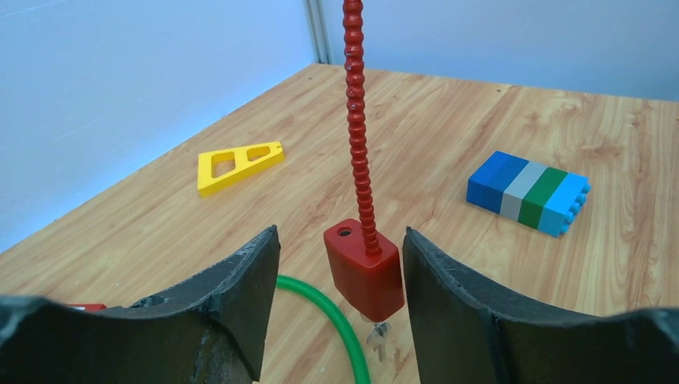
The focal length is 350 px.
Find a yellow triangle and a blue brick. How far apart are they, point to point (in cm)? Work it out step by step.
Yellow triangle: pixel (248, 167), depth ≈ 47.9 cm
Blue brick: pixel (515, 163), depth ≈ 37.3 cm
Offset across the image ≈ 31.8 cm
Depth offset = 47.9 − 37.3 = 10.6 cm
Total distance = √(offset across the image² + depth offset²) = √(31.8² + 10.6²) = 33.5 cm
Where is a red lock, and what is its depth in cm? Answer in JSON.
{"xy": [366, 274], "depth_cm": 12.4}
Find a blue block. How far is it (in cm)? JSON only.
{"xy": [487, 171], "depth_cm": 37.1}
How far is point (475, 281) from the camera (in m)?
0.092
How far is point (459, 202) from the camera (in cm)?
38.7
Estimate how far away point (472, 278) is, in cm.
9.4
